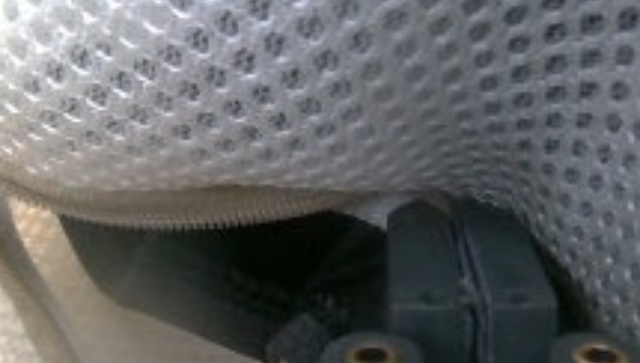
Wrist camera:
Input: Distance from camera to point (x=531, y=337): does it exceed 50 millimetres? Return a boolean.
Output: True
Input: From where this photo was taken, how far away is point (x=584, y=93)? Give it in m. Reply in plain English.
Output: The distance from the camera to point (x=584, y=93) is 0.075 metres.
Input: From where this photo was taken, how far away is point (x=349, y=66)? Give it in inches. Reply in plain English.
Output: The depth of point (x=349, y=66) is 3.8 inches.
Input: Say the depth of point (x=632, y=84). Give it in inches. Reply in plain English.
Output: From where the picture was taken, point (x=632, y=84) is about 2.7 inches away.
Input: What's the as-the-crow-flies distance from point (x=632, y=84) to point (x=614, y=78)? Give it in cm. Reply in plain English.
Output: The segment joining point (x=632, y=84) and point (x=614, y=78) has a length of 0.2 centimetres.
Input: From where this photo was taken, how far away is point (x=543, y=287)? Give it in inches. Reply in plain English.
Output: Relative to the camera, point (x=543, y=287) sits at a depth of 3.1 inches.
